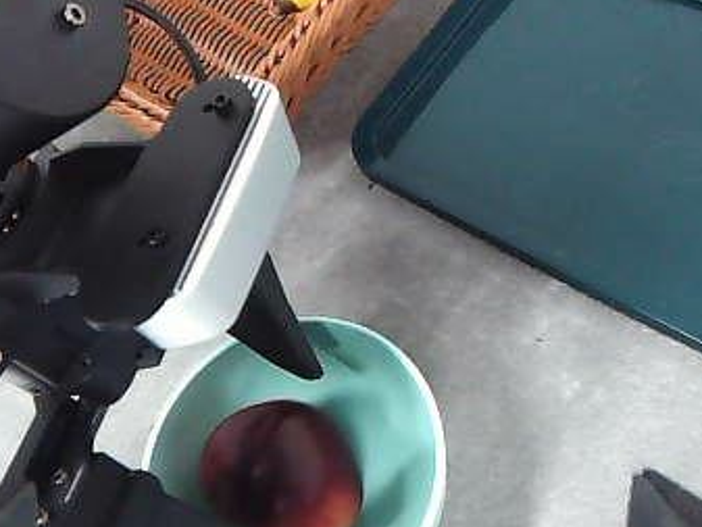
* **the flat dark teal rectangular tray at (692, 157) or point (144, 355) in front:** Point (144, 355)
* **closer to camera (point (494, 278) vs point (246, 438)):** Point (246, 438)
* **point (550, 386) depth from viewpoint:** 15.2 inches
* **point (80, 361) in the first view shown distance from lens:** 10.3 inches
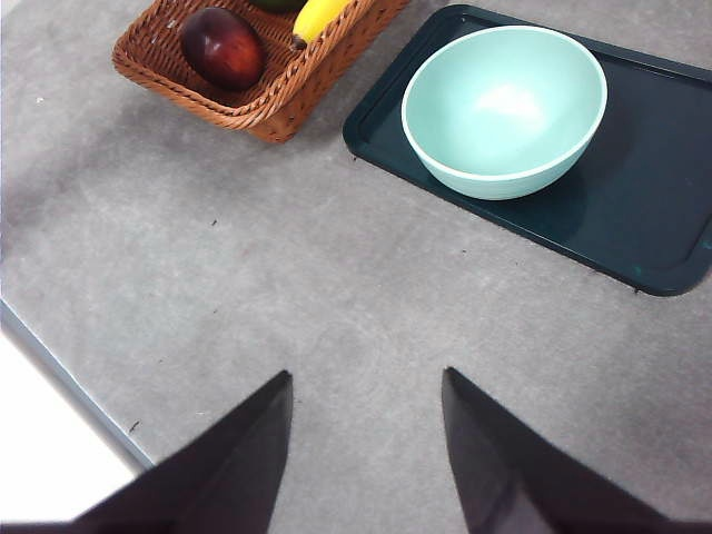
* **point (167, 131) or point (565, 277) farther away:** Point (167, 131)
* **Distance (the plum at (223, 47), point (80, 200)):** 7.4 inches
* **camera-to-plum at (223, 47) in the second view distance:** 15.7 inches
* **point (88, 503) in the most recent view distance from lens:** 12.7 inches
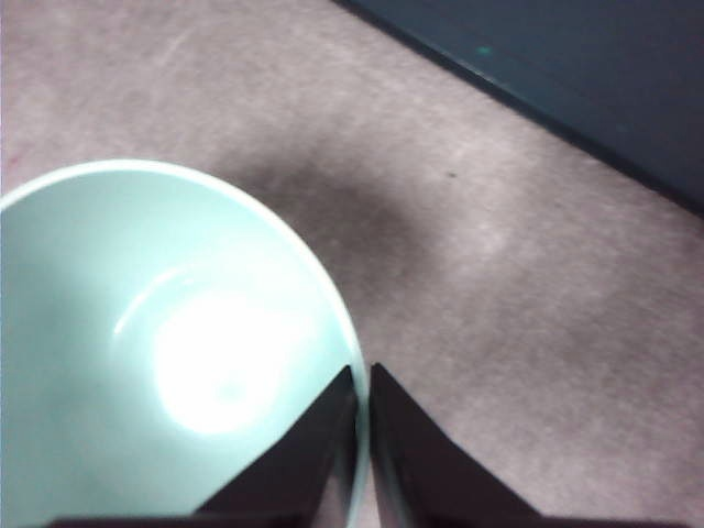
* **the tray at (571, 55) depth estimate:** 6.1 inches
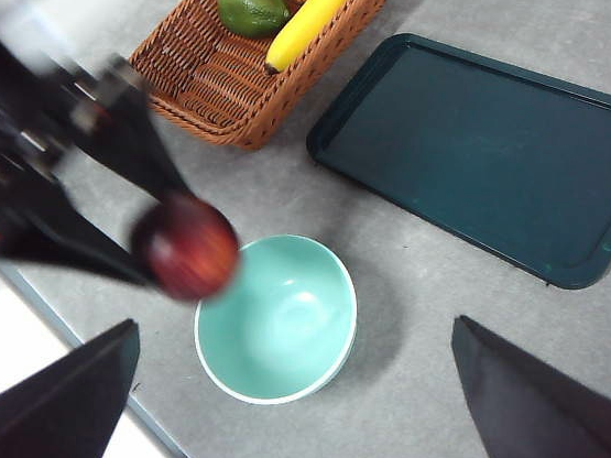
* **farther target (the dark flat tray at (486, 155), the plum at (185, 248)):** The dark flat tray
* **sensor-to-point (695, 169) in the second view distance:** 12.3 inches
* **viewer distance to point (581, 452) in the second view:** 10.4 inches
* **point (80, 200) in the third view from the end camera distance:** 17.6 inches
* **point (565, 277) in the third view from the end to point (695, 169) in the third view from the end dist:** 4.2 inches
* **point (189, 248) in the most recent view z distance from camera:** 9.0 inches
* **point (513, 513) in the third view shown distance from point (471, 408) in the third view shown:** 3.7 inches
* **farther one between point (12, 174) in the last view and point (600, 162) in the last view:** Point (600, 162) in the last view
